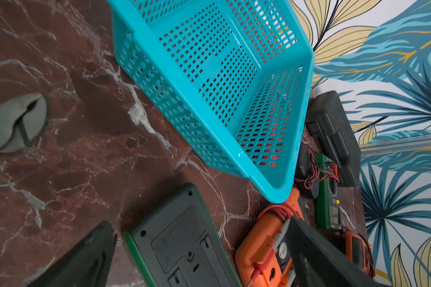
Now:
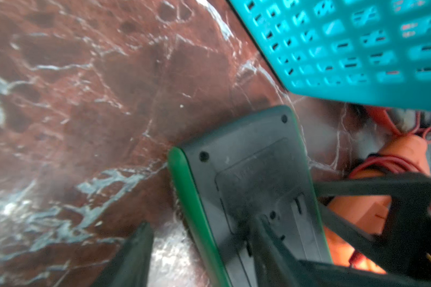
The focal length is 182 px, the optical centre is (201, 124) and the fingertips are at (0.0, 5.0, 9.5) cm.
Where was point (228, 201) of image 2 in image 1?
[160, 255]
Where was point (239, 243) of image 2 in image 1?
[170, 277]
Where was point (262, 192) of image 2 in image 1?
[181, 242]
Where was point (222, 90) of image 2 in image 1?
[165, 180]
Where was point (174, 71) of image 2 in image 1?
[136, 175]
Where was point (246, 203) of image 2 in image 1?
[172, 252]
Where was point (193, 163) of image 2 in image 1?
[137, 240]
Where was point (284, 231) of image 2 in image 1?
[198, 260]
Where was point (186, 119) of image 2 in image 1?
[143, 203]
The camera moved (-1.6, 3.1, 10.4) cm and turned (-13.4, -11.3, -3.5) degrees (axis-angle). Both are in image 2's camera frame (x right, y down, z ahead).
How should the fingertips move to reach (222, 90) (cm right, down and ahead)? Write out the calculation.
Same point in image 1: (165, 180)
Lens distortion: small, but non-square pixels can throw off triangulation
Estimated depth ≈ 13.0 cm
Right of the camera = (x - centre x) · depth / focal length = (222 - 201) · 13.0 / 182 = 1.5 cm
Down from the camera = (y - centre y) · depth / focal length = (90 - 124) · 13.0 / 182 = -2.4 cm
From the fingertips = (right, down, depth) - fingertips = (1.5, -2.4, 13.0) - (0.0, 5.0, 9.5) = (1.5, -7.4, 3.5) cm
If I closed now, would that point be between the fingertips? no
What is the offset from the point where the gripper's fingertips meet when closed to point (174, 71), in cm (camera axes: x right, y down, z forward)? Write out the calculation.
Same point in image 1: (136, 175)
Lens distortion: small, but non-square pixels can throw off triangulation
Estimated depth ≈ 11.3 cm
Right of the camera ≈ -1.7 cm
Down from the camera ≈ -3.1 cm
From the fingertips = (right, down, depth) - fingertips = (-1.7, -3.1, 11.3) - (0.0, 5.0, 9.5) = (-1.7, -8.1, 1.8) cm
If I closed now, would that point be between the fingertips? no
